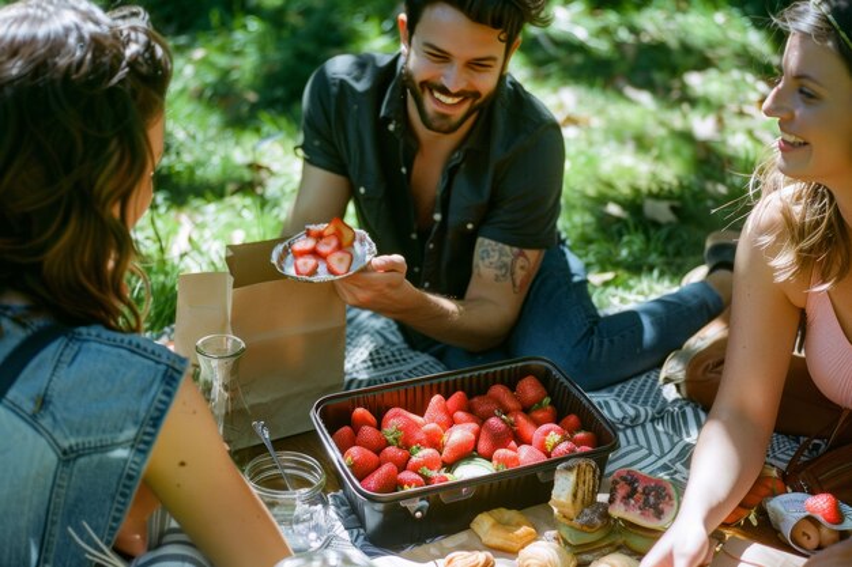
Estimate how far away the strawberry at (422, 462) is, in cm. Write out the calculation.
Endpoints: (406, 465), (442, 465)
Real size ≈ 7.3 cm
Apparent size = 442 − 406 = 36 px
Focal length ≈ 970 px
Distance from the camera = focal length × real size ÷ apparent size = 970 × 7.3 ÷ 36 = 196.7 cm
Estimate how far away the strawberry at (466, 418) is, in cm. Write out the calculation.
Endpoints: (452, 419), (480, 419)
Real size ≈ 6.0 cm
Apparent size = 480 − 452 = 28 px
Distance from the camera = focal length × real size ÷ apparent size = 970 × 6.0 ÷ 28 = 207.9 cm
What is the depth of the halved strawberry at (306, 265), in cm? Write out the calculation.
Endpoints: (293, 265), (318, 265)
Real size ≈ 5.6 cm
Apparent size = 318 − 293 = 25 px
Distance from the camera = focal length × real size ÷ apparent size = 970 × 5.6 ÷ 25 = 217.3 cm
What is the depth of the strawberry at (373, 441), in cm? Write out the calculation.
Endpoints: (356, 433), (387, 446)
Real size ≈ 6.8 cm
Apparent size = √((387 − 356)² + (446 − 433)²) = 34 px
Distance from the camera = focal length × real size ÷ apparent size = 970 × 6.8 ÷ 34 = 194.0 cm
